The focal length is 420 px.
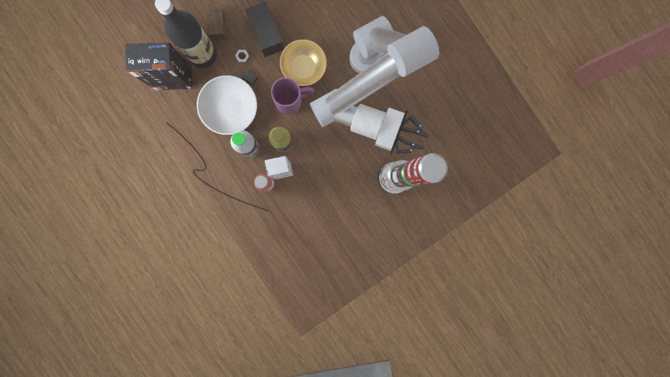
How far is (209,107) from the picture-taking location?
111.6 centimetres

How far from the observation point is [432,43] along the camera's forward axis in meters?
0.793

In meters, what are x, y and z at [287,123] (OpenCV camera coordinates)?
(-0.130, -0.179, 1.141)

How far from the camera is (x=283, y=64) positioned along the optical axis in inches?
44.04

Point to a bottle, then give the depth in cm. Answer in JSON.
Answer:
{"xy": [244, 143], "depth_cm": 99.0}

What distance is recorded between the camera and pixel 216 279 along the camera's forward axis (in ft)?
5.832

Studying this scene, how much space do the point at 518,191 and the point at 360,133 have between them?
1.107 metres

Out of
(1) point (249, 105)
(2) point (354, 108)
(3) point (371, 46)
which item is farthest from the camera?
(1) point (249, 105)

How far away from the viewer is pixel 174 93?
1.127 meters

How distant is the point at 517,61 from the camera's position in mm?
1859

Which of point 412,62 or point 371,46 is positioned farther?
point 371,46

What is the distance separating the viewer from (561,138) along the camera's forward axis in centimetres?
186.4

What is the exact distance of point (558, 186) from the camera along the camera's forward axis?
1.860m

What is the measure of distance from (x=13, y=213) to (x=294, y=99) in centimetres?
141.3

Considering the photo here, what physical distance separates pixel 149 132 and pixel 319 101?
1.049 m

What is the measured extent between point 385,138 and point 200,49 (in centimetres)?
50.0

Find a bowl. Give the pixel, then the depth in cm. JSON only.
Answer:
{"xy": [303, 62], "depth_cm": 114.2}

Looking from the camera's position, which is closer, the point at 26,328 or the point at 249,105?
the point at 249,105

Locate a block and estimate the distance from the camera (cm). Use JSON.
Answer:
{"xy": [250, 76], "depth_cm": 112.5}

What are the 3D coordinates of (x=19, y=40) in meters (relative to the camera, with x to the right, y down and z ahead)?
(-1.323, -0.620, 1.751)
